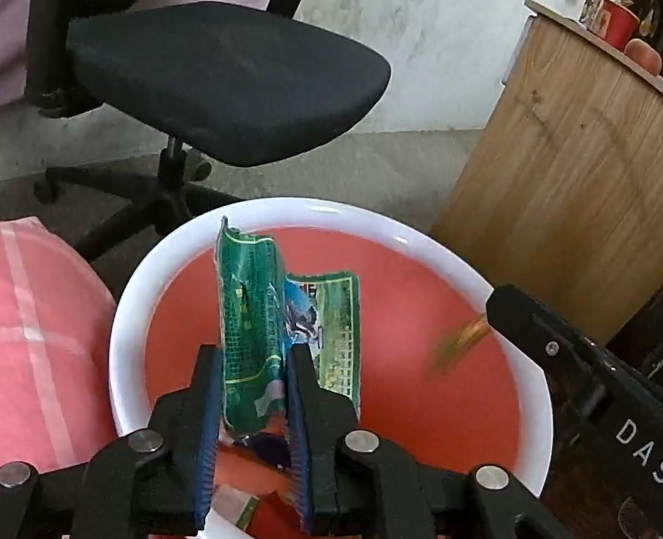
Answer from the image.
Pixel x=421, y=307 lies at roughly 13 inches from the camera.
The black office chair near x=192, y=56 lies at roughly 16 inches from the camera.
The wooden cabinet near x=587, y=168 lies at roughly 22 inches from the camera.
